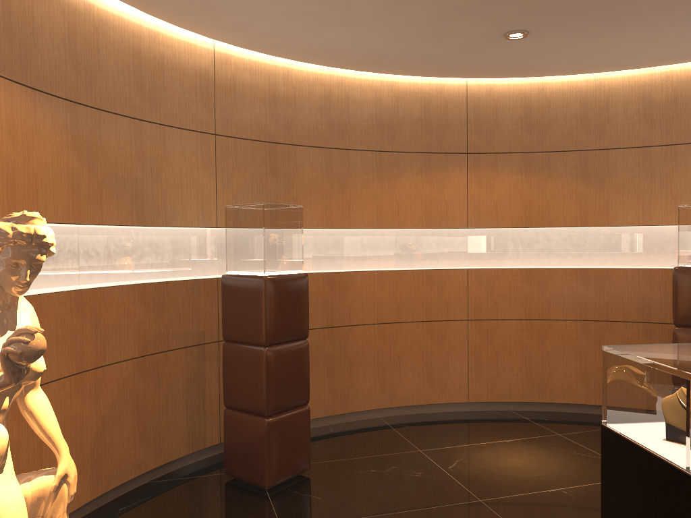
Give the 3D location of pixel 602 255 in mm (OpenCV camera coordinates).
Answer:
(2497, -30, 5819)

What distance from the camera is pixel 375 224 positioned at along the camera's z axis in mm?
5756

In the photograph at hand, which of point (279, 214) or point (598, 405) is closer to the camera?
point (279, 214)

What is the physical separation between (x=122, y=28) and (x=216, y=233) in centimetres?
163

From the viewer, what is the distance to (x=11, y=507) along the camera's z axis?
195cm

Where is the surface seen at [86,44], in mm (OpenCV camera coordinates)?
(-1626, -1347, 3751)

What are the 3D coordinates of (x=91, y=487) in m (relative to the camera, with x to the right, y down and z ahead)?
(-1.61, 1.45, 3.79)

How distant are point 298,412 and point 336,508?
2.42 ft

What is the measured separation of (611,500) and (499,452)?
84.8 inches

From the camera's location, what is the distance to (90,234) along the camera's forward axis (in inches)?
149

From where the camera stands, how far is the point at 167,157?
174 inches

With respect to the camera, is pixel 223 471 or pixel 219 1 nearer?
pixel 219 1

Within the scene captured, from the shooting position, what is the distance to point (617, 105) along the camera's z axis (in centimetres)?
573

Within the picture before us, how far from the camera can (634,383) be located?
2.57 metres

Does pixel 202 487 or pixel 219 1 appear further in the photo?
pixel 202 487

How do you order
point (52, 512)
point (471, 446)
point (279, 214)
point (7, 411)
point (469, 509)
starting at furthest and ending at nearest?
point (471, 446) → point (279, 214) → point (469, 509) → point (52, 512) → point (7, 411)

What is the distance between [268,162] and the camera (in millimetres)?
5176

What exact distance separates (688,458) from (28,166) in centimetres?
344

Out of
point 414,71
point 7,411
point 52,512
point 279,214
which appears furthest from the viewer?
point 414,71

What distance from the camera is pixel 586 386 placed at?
19.3 feet

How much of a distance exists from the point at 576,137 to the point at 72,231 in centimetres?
461

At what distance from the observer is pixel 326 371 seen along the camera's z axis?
5559 millimetres

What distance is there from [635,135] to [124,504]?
5.34 m
